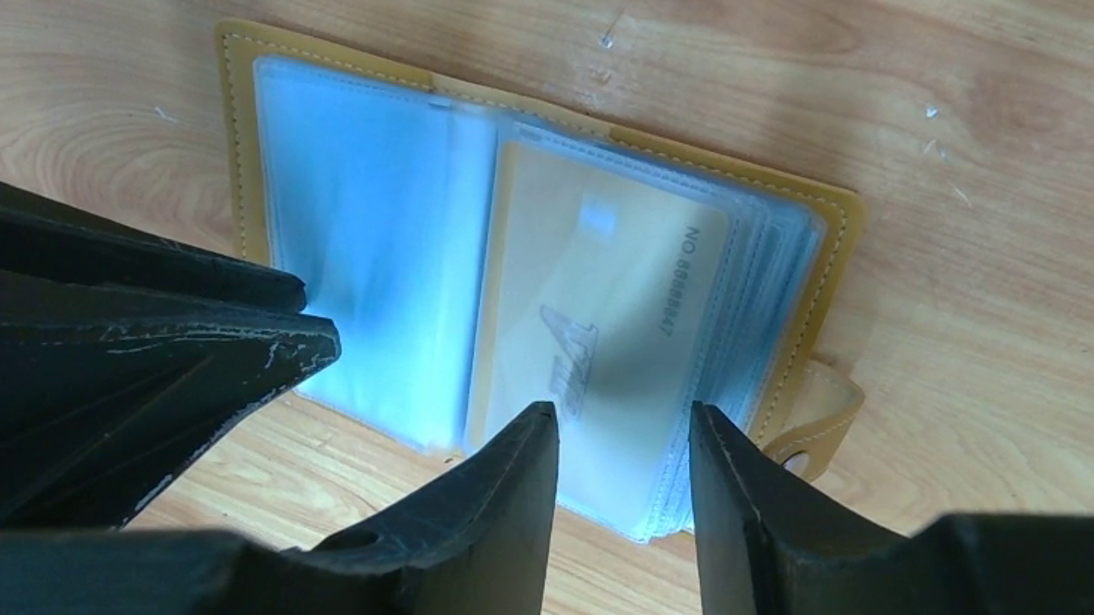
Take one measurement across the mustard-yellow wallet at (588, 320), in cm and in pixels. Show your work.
Actual span ≈ 17.7 cm
Opposite edges: (234, 217), (861, 400)
Apparent span = √((861 − 234)² + (400 − 217)²) = 653 px
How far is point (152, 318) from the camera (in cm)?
12.1
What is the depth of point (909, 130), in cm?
13.1
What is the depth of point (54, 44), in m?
0.17
